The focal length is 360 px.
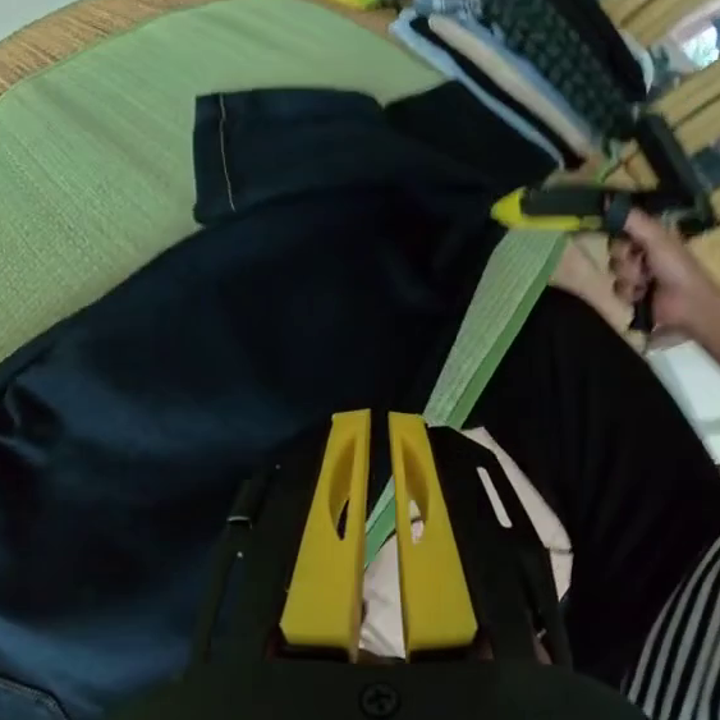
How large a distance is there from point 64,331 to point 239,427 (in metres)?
0.173

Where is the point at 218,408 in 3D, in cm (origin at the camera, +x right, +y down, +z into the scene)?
(-10.6, 3.3, 25.6)

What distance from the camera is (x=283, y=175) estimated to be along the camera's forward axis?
333mm

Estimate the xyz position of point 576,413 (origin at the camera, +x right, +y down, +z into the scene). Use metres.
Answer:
(0.231, 0.050, 0.340)

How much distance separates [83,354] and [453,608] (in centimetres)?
30.2

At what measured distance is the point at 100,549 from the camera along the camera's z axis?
195 millimetres

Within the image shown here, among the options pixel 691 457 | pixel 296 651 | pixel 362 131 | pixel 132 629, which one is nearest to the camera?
pixel 296 651

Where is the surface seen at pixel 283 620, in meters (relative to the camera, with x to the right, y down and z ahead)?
(-0.016, 0.050, 0.057)

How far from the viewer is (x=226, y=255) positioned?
29.5cm

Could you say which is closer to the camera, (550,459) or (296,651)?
(296,651)

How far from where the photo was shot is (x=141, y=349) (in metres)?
0.251

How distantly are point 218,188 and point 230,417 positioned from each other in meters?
0.224

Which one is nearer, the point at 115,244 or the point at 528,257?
the point at 115,244

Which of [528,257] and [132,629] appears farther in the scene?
[528,257]

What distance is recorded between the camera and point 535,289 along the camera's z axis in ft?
1.355

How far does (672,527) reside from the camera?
23.9cm

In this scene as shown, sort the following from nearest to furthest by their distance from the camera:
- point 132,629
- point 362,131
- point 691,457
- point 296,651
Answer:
point 296,651 < point 132,629 < point 691,457 < point 362,131

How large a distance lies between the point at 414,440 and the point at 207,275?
248mm

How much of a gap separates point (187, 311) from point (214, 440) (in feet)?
0.343

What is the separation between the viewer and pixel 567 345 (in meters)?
0.366

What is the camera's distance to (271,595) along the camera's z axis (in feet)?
0.201

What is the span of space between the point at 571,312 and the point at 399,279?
8.37 inches

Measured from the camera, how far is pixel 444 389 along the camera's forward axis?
1.091 feet
